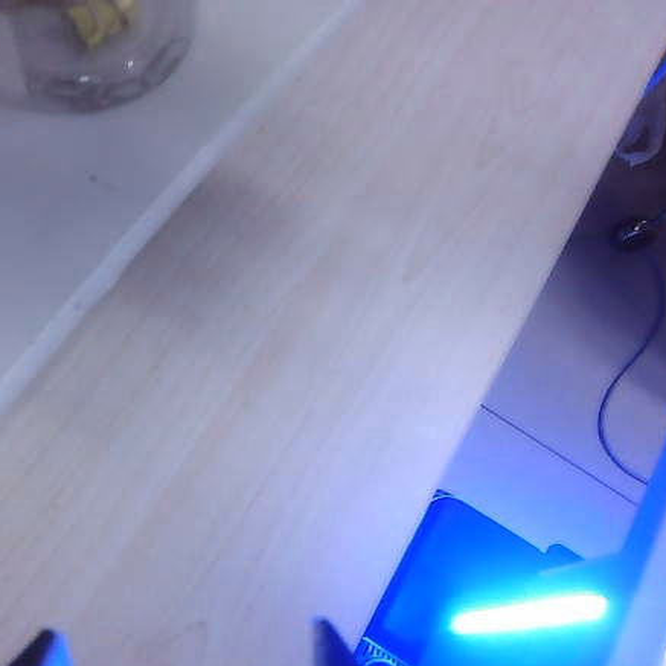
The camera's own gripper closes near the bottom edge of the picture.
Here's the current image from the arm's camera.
Q: Where do I need to move, side to side and up and down, to be pointing at the jar (millimeters)?
A: 60 to the left, 56 up
Q: Along the approach vector, what's the offset from the TCP to the jar (millimeters)? Digits only.
A: 220
